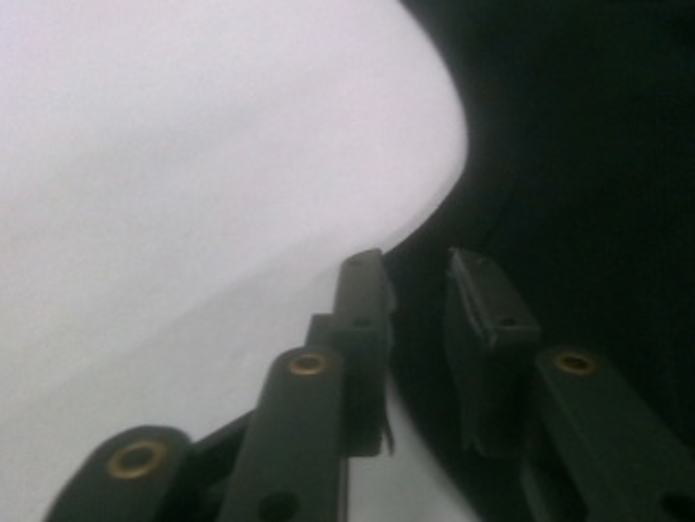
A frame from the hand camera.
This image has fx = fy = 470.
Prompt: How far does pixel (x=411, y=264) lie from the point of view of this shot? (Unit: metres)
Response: About 0.131 m

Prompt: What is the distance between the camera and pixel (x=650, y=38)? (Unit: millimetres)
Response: About 209 mm

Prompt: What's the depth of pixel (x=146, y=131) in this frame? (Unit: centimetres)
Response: About 14.6 cm

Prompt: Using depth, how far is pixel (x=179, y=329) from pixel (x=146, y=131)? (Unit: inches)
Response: About 2.6 in

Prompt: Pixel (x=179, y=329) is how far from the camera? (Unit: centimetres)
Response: About 12.1 cm

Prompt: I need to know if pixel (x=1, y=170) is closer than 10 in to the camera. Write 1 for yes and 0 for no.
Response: 1

